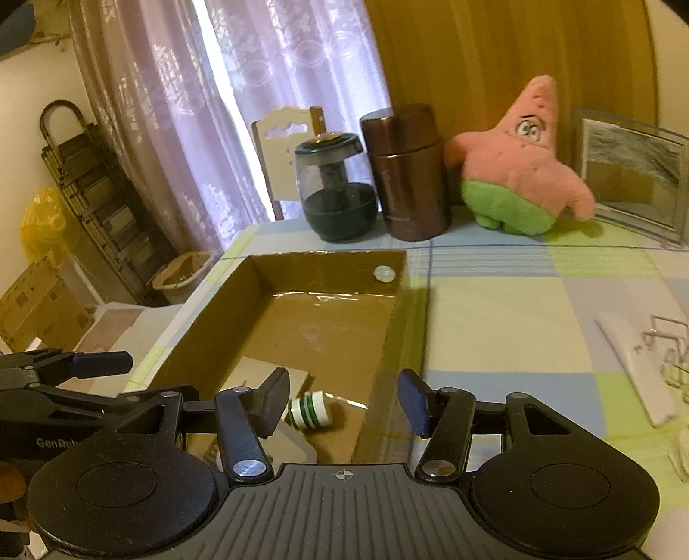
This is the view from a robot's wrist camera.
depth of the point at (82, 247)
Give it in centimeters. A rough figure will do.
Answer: Around 140 cm
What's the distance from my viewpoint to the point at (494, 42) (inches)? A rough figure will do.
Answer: Around 13 in
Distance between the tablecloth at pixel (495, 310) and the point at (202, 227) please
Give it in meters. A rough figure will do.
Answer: Around 1.84 m
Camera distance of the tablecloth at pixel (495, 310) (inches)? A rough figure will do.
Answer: Around 13 in
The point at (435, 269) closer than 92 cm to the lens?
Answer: Yes
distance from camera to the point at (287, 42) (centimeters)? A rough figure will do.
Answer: Around 101 cm
